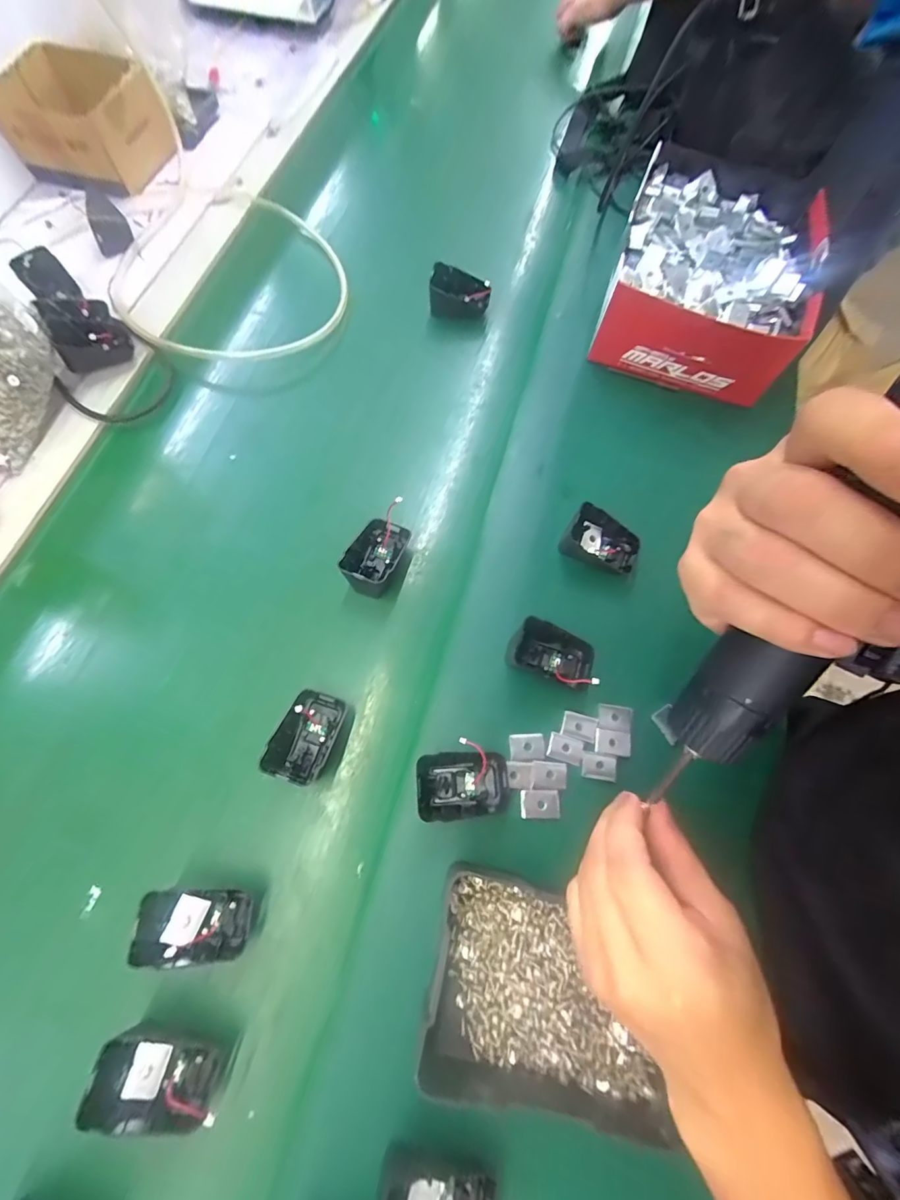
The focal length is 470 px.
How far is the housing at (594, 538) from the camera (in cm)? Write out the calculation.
Endpoints: (569, 524), (635, 563)
Actual size ≈ 7.0 cm
Size in the image = √((635 − 569)² + (563 − 524)²) = 77 px
Distance from the camera = focal length × actual size ÷ size in the image = 470 × 7.0 ÷ 77 = 42.7 cm
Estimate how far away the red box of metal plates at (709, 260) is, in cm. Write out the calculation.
Endpoints: (753, 172), (689, 393)
Actual size ≈ 25.3 cm
Size in the image = √((753 − 689)² + (393 − 172)²) = 230 px
Distance from the camera = focal length × actual size ÷ size in the image = 470 × 25.3 ÷ 230 = 51.7 cm
